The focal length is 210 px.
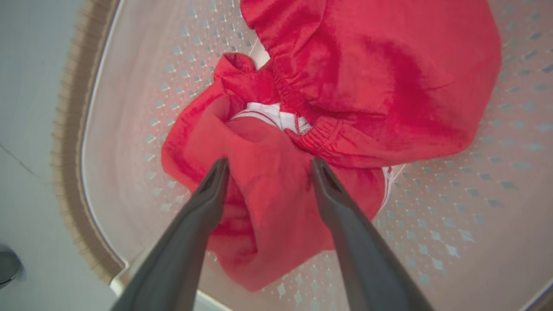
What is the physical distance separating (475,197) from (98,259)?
20.9cm

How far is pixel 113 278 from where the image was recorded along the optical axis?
94mm

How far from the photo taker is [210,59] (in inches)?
6.93

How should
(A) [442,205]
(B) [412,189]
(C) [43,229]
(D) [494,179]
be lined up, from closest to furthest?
1. (D) [494,179]
2. (A) [442,205]
3. (B) [412,189]
4. (C) [43,229]

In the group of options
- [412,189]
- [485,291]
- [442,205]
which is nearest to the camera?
[485,291]

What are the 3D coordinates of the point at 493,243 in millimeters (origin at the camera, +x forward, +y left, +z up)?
(103, -111, -49)

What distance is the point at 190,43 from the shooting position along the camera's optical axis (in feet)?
0.504

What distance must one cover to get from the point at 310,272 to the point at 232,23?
0.209 metres

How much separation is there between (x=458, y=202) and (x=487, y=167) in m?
0.028

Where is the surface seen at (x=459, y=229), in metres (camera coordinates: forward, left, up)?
(0.123, -0.109, -0.049)

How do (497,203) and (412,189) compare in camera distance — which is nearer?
(497,203)

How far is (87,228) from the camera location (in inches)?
4.07

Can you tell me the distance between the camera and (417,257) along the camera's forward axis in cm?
13.6

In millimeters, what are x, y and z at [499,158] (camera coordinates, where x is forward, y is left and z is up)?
(122, -134, -6)

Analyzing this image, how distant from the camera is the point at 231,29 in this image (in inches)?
6.97

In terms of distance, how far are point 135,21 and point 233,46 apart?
0.284 ft

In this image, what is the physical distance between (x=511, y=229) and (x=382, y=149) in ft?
0.249

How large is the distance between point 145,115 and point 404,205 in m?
0.208

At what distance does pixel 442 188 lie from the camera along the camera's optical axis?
14.8 cm

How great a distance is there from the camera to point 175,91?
0.161 meters

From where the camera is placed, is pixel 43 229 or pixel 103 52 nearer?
pixel 103 52

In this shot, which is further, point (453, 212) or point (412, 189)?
point (412, 189)

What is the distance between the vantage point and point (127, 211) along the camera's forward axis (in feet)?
0.411
